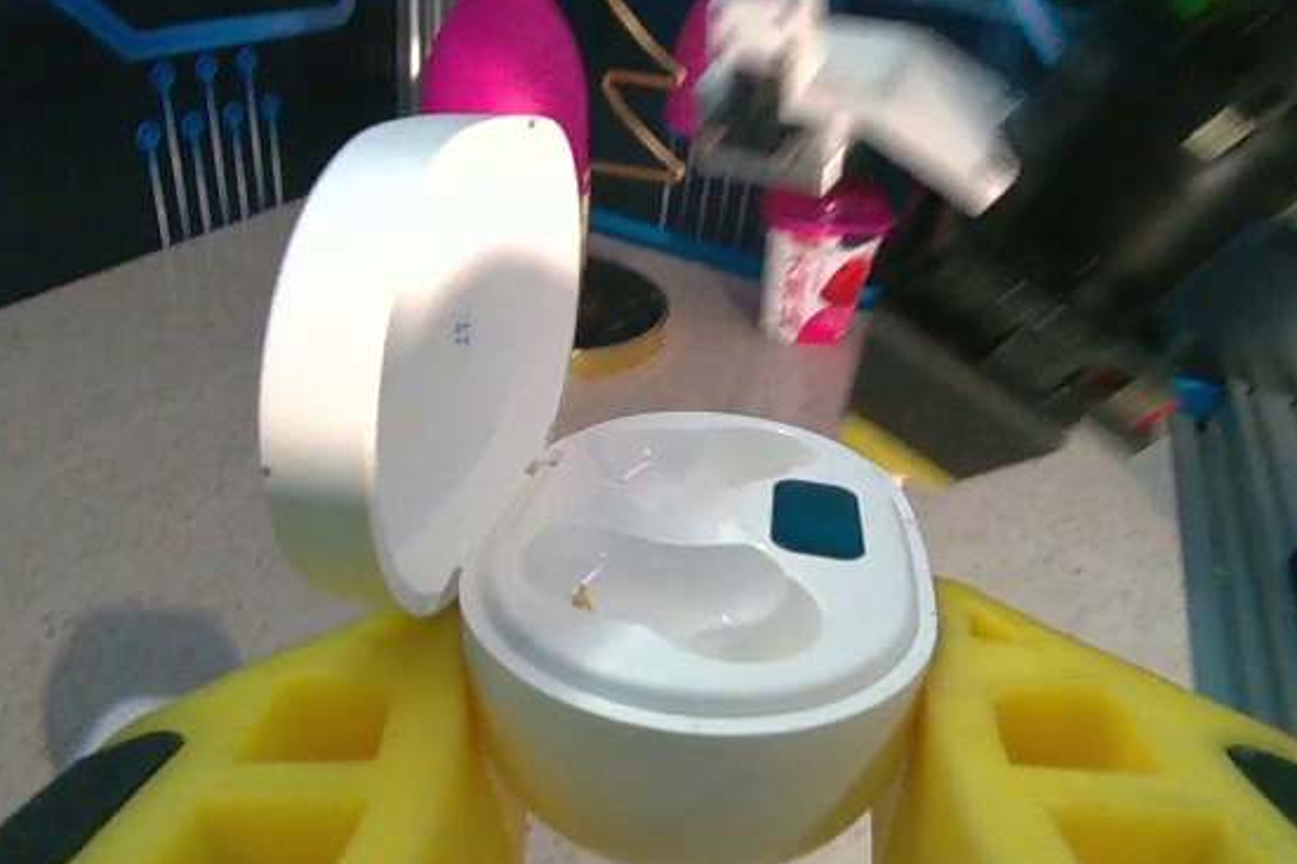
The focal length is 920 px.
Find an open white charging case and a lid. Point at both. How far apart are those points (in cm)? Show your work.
Open white charging case: pixel (690, 617), depth ≈ 6.8 cm
Lid: pixel (420, 349), depth ≈ 7.7 cm
Gap in the image plane ≈ 3.0 cm
Depth gap = 7.7 - 6.8 = 0.9 cm
Distance = √(gap in the image plane² + depth gap²) = √(3.0² + 0.9²) = 3.1 cm
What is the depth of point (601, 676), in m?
0.06
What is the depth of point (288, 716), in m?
0.07
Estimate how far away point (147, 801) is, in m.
0.05
